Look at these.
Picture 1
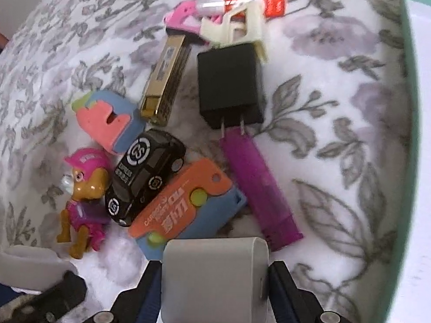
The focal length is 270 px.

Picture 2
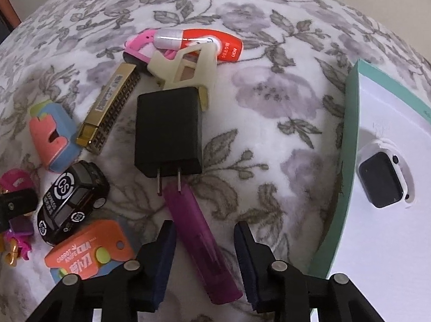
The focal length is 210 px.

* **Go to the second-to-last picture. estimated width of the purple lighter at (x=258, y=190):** 2 cm.
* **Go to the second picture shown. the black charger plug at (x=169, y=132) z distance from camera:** 12 cm.
